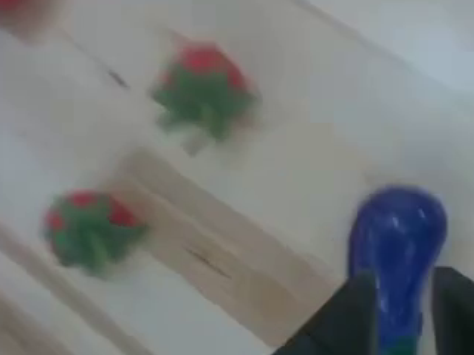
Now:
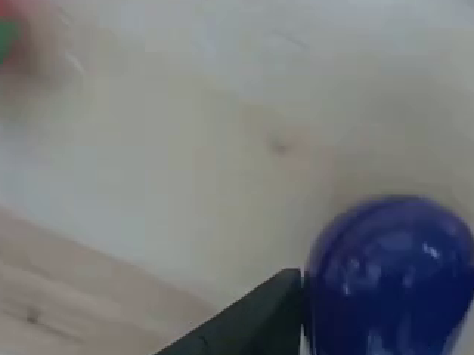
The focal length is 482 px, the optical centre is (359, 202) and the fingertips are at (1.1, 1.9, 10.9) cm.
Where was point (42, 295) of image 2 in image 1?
[216, 246]
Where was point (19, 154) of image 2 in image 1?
[231, 166]
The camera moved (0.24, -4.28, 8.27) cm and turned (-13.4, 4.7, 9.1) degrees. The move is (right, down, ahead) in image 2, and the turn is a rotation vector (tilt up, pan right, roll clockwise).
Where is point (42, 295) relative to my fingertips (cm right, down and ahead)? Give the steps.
In image 1: (216, 246)
Lens distortion: small
With the camera's turn undone = (216, 246) rotated by (13.4, -4.7, -9.1) degrees = (172, 159)
Disparity in y = 159 - 295 = -136 px
Pixels from centre = 159 - 202 = -43 px
Depth = (focal length × move down - pixels from centre × move ahead) / disparity = (482 × (-4.28) - (-43) × 8.27) / (-136) = (-2062.96 - (-355.61)) / (-136) = -1707.35 / (-136) = 12.6 cm
Right of the camera = (x - centre x) × depth / focal length = (42 - 359) × 12.6 / 482 = -8.3 cm
Down from the camera = (y - centre y) × depth / focal length = (295 - 202) × 12.6 / 482 = 2.4 cm
Offset = (right, down, depth) - fingertips = (-8.3, 2.4, 12.6) - (1.1, 1.9, 10.9) = (-9.4, 0.5, 1.7) cm
Would the fingertips close on that exact spot? no
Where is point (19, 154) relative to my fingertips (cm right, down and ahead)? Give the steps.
In image 1: (231, 166)
Lens distortion: small
With the camera's turn undone = (231, 166) rotated by (13.4, -4.7, -9.1) degrees = (167, 72)
Disparity in x = 167 - 19 = 148 px
Pixels from centre = 167 - 359 = -192 px
Depth = (focal length × move right - pixels from centre × move ahead) / disparity = (482 × 0.24 - (-192) × 8.27) / 148 = (115.68 - (-1587.84)) / 148 = 1703.52 / 148 = 11.5 cm
Right of the camera = (x - centre x) × depth / focal length = (19 - 359) × 11.5 / 482 = -8.1 cm
Down from the camera = (y - centre y) × depth / focal length = (154 - 202) × 11.5 / 482 = -1.1 cm
Offset = (right, down, depth) - fingertips = (-8.1, -1.1, 11.5) - (1.1, 1.9, 10.9) = (-9.2, -3.0, 0.6) cm
Would the fingertips close on that exact spot? no
